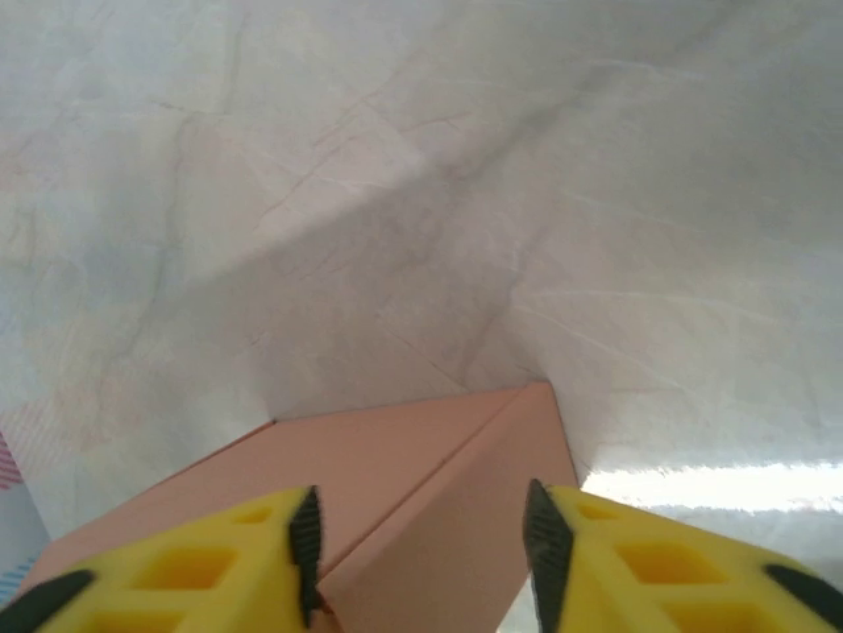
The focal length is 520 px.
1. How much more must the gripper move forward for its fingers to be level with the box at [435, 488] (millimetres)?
19 millimeters.
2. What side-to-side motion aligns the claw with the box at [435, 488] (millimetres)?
3 millimeters to the right.
